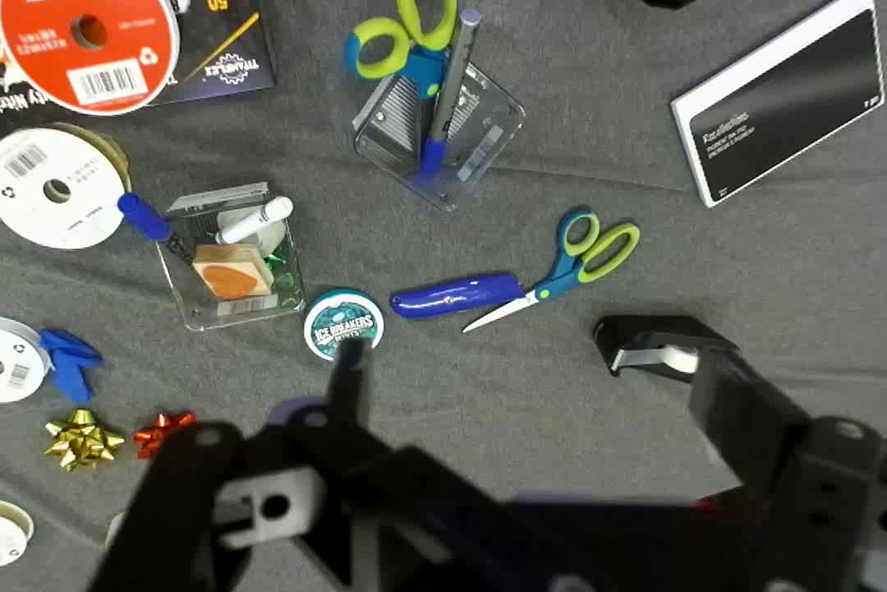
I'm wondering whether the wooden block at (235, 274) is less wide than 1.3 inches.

No.

